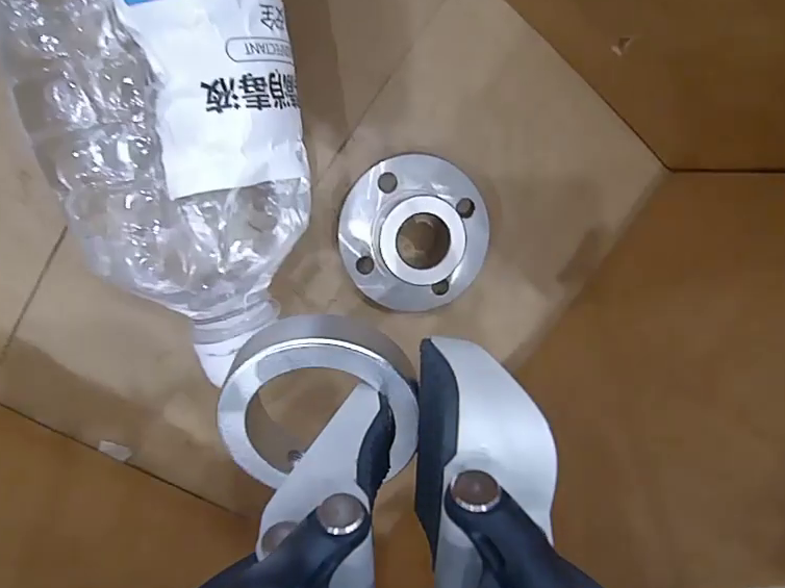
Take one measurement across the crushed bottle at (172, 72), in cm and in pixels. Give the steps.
Real size ≈ 7.6 cm
Opposite edges: (18, 108), (291, 45)
Size in the image = sqrt((291 - 18)^2 + (108 - 45)^2) = 280 px
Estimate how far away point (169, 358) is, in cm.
19.8
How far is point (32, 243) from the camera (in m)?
0.17
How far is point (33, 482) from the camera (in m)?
0.18
